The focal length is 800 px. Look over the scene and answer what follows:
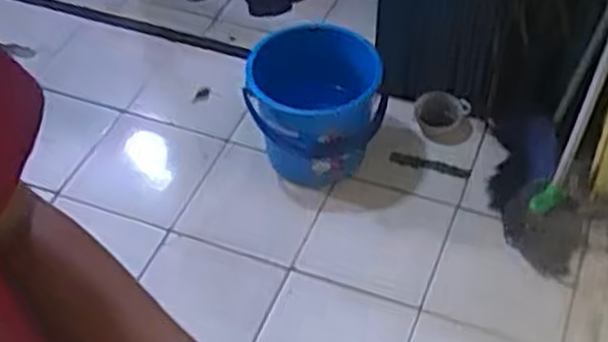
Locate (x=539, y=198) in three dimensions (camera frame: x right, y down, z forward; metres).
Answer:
(0.519, 0.060, 1.750)

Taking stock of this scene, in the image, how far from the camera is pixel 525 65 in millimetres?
1954

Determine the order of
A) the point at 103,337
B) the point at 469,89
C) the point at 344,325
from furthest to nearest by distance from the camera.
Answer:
the point at 469,89 → the point at 344,325 → the point at 103,337

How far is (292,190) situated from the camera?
5.993 feet

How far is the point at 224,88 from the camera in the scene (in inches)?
79.13

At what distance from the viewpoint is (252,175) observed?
73.71 inches

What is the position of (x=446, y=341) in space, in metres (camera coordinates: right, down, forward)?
(0.287, 0.342, 1.595)

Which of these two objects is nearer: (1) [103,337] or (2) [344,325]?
(1) [103,337]

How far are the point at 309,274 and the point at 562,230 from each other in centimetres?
56.5

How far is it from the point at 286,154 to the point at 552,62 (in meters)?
0.68

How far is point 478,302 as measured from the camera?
1.65 meters

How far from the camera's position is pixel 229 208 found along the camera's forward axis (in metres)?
1.84

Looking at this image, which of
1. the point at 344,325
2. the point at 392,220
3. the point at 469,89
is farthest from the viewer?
the point at 469,89

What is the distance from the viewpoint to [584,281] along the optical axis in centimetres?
166.3

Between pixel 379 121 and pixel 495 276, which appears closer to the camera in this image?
pixel 495 276

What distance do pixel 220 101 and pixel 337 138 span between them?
0.39 metres

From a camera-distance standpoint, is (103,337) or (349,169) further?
(349,169)

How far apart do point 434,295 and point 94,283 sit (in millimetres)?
1304

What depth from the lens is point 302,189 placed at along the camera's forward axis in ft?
5.98

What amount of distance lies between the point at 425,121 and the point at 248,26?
59.7cm

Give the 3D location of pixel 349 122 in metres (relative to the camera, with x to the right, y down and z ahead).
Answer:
(0.101, -0.106, 1.773)

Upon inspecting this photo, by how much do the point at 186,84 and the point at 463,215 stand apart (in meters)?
0.78

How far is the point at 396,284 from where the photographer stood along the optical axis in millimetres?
1680
